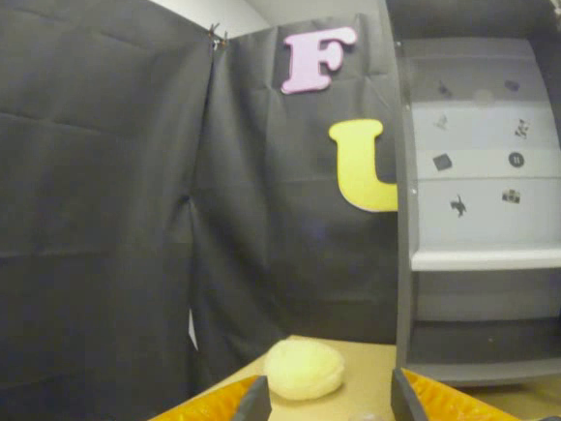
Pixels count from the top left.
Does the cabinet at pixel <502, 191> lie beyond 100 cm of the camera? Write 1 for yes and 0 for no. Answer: 0
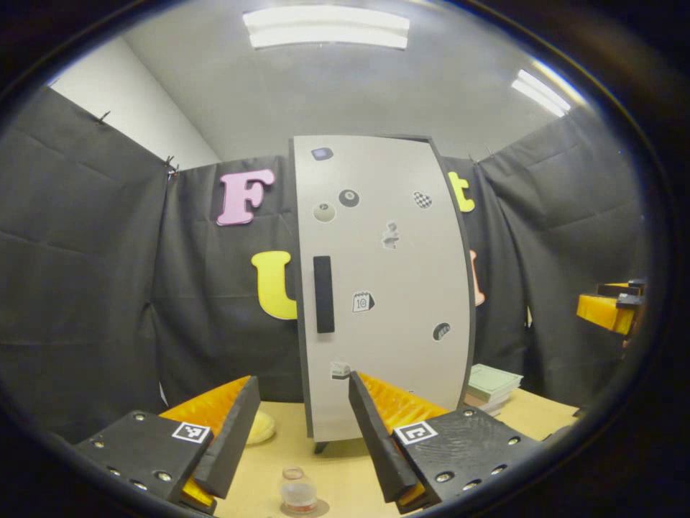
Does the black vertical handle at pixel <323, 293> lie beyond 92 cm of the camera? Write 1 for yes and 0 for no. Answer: 0
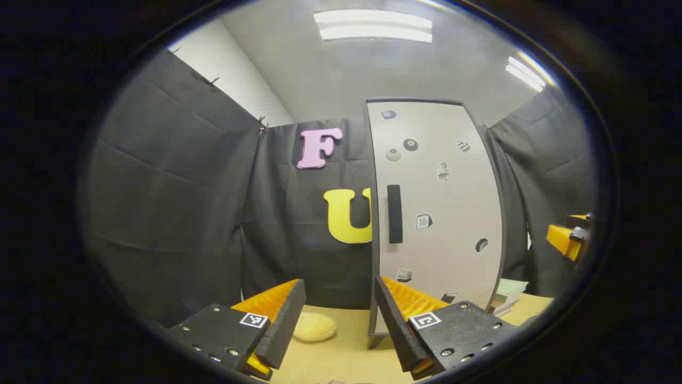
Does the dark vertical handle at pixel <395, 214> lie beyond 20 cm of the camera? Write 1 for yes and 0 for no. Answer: 1
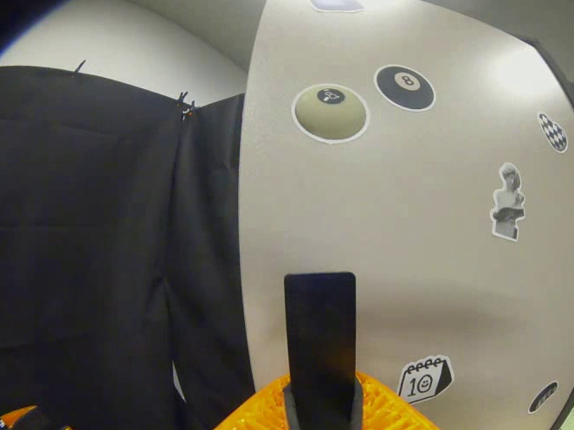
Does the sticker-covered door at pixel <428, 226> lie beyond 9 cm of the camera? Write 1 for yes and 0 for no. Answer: 1
